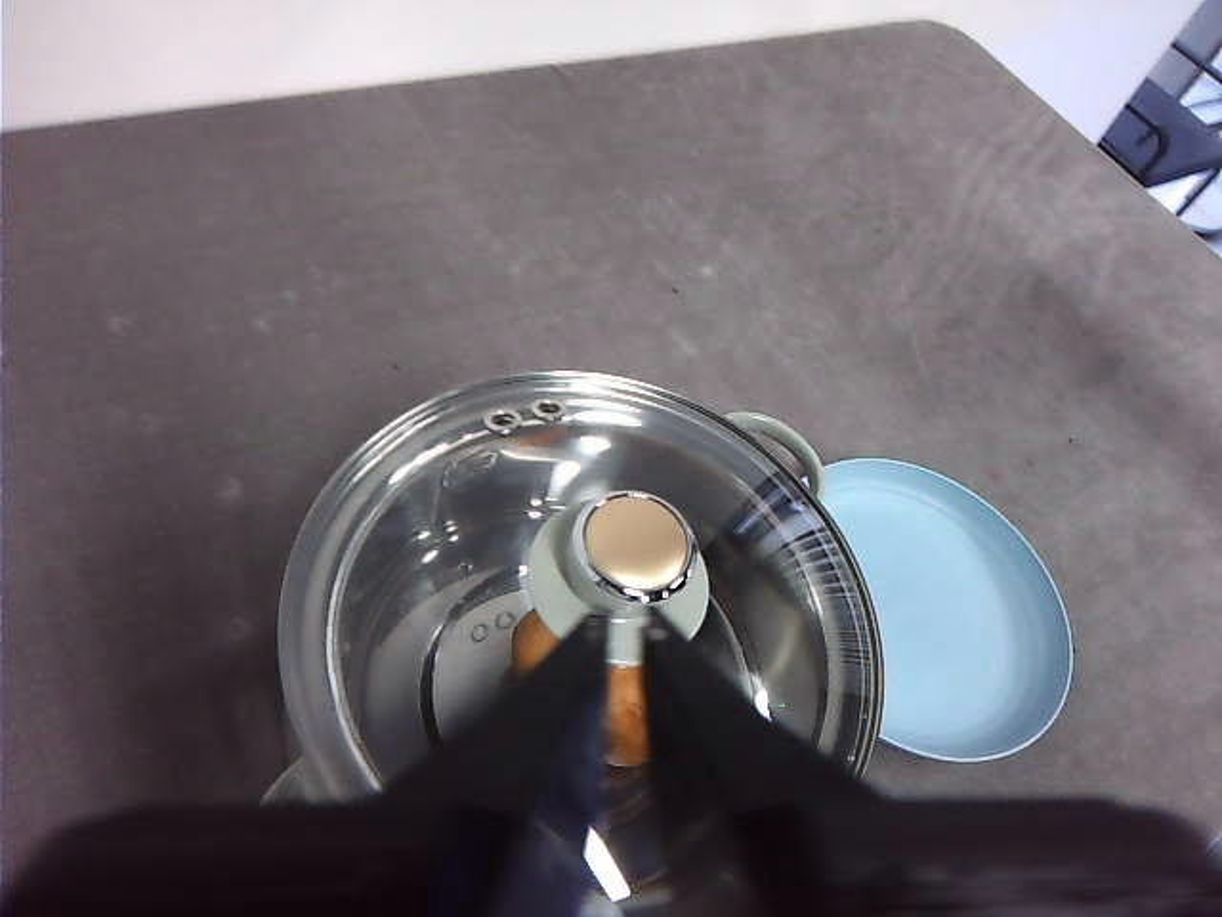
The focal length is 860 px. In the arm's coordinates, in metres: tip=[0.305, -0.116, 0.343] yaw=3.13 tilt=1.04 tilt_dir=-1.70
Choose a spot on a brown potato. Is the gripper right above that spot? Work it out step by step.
Brown potato: pixel (629, 713)
Where the gripper would land: below the picture
Offset right in the picture ≈ 0.039 m
Offset up in the picture ≈ 0.068 m
Picture right, in the arm's axes = (cos(yaw), sin(yaw)) = (cos(3.13), sin(3.13)) = (-1.000, 0.012)
Picture up, in the arm's axes = (-sin(yaw), cos(yaw)) = (-0.012, -1.000)
Move = offset right × picture right + offset up × picture up = 0.039 × (-1.000, 0.012) + 0.068 × (-0.012, -1.000) = (-0.040, -0.068) m
Goal = tip + move = (0.305, -0.116) + (-0.040, -0.068) = (0.265, -0.184) m
Length of the move = √((-0.040)² + (-0.068)²) = 0.079 m
Lined up (within 0.02 m)? 0.079 ≥ 0.02, so no
